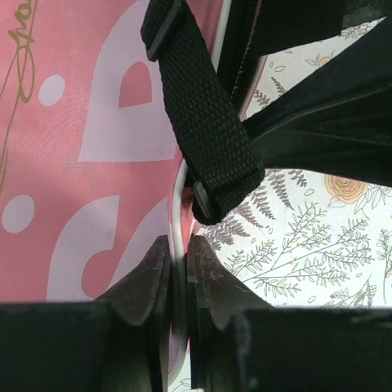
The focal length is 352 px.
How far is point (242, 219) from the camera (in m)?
0.286
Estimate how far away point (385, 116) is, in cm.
8.9
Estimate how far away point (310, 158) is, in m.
0.115
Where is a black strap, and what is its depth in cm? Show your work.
Pixel: (209, 122)
Endpoints: (168, 116), (229, 98)
Span in the image = √((229 - 168)² + (116 - 98)²) = 64 px
Actual span ≈ 1.9 cm
Distance from the camera = focal length × actual span / span in the image = 352 × 1.9 / 64 = 10.4 cm
